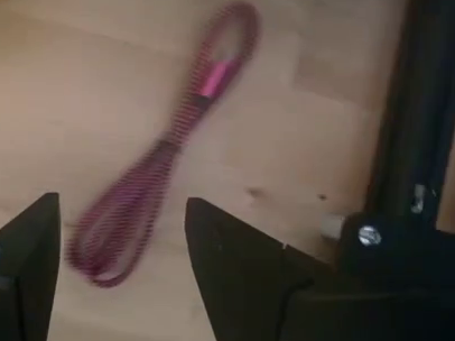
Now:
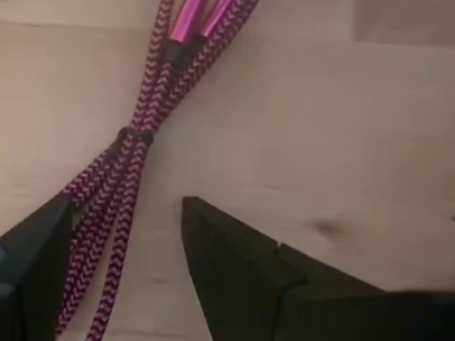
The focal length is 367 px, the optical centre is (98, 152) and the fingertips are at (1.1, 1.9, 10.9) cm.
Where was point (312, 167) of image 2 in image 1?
[253, 157]
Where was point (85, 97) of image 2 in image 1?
[133, 93]
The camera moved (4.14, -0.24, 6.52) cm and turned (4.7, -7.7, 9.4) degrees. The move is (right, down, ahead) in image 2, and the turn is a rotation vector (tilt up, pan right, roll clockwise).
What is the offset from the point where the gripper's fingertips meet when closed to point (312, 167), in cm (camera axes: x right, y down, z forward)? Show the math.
Match in image 1: (253, 157)
Lens distortion: small, but the shift is too small to rely on once the turn is undone
Depth ≈ 10.5 cm
Right of the camera = (x − centre x) × depth ÷ focal length = (312 − 98) × 10.5 ÷ 367 = 6.1 cm
Down from the camera = (y − centre y) × depth ÷ focal length = (167 − 152) × 10.5 ÷ 367 = 0.4 cm
Offset = (right, down, depth) − fingertips = (6.1, 0.4, 10.5) − (1.1, 1.9, 10.9) = (5.0, -1.5, -0.4) cm
Would the fingertips close on that exact spot? no
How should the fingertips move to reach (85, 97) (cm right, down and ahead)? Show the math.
Match in image 1: (133, 93)
Lens distortion: small
With the camera's turn undone = (133, 93) rotated by (-4.7, 7.7, -9.4) degrees = (175, 114)
Disparity in x = 175 − 85 = 90 px
Pixels from centre = 175 − 98 = 77 px
Depth = (focal length × move right − pixels from centre × move ahead) ÷ disparity = (367 × 4.14 − 77 × 6.52) ÷ 90 = (1519.38 − 502.04) ÷ 90 = 1017.34 ÷ 90 = 11.3 cm
Right of the camera = (x − centre x) × depth ÷ focal length = (85 − 98) × 11.3 ÷ 367 = -0.4 cm
Down from the camera = (y − centre y) × depth ÷ focal length = (97 − 152) × 11.3 ÷ 367 = -1.7 cm
Offset = (right, down, depth) − fingertips = (-0.4, -1.7, 11.3) − (1.1, 1.9, 10.9) = (-1.5, -3.6, 0.4) cm
Would the fingertips close on that exact spot? no
